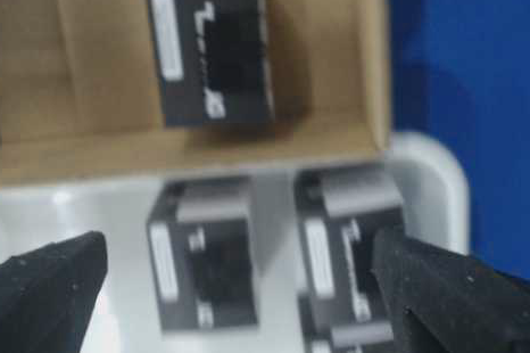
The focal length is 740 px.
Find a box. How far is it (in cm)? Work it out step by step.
Location: (201, 234)
Opposite edges: (151, 258), (251, 252)
Size in the image = √((251 - 151)² + (258 - 252)²) = 100 px
Real size ≈ 4.6 cm
Distance from the camera = focal length × real size / size in the image = 740 × 4.6 / 100 = 34.0 cm
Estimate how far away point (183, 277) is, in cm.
34.5
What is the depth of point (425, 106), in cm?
36.2
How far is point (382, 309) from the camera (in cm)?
34.6
